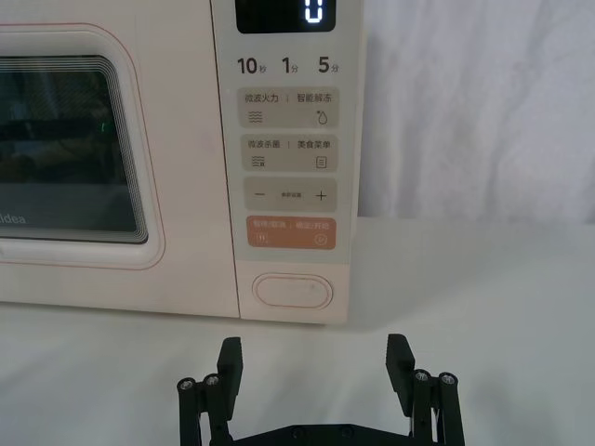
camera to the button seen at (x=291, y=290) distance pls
26.0cm.
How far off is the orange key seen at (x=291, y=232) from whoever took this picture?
24.1cm.
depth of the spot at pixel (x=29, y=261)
28.0cm.
